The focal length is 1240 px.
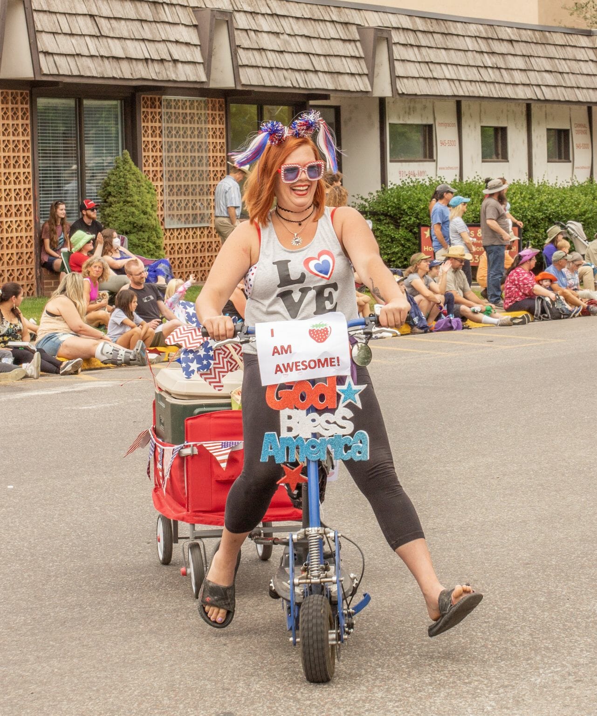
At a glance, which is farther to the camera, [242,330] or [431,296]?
[431,296]

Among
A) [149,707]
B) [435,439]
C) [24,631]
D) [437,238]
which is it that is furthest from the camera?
[437,238]

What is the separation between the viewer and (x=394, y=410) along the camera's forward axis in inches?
382

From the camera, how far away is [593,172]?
3122 centimetres

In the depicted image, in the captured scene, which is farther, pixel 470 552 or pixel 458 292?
pixel 458 292

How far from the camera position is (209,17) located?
19906 mm

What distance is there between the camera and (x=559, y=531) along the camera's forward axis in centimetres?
610

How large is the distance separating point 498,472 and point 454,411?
7.03ft

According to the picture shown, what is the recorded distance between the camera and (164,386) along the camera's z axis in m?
5.40

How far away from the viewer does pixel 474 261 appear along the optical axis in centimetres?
2009

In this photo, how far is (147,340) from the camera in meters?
13.7

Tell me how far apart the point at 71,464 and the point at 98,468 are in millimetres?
253

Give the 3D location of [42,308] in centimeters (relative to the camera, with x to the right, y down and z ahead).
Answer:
(-354, -69, 1717)

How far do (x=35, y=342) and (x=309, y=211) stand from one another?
32.0 ft

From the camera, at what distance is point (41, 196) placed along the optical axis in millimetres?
19734

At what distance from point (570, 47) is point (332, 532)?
2551 cm

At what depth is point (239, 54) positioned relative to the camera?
2061 cm

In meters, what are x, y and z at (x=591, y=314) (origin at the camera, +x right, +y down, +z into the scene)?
(4.11, -0.61, 17.48)

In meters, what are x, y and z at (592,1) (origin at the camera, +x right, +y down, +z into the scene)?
(8.54, -10.36, 36.19)

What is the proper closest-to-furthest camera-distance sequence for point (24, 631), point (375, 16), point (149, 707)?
point (149, 707) < point (24, 631) < point (375, 16)

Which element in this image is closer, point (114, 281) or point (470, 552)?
point (470, 552)

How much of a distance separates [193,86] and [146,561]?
15.0 meters

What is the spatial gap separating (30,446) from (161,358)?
190 inches
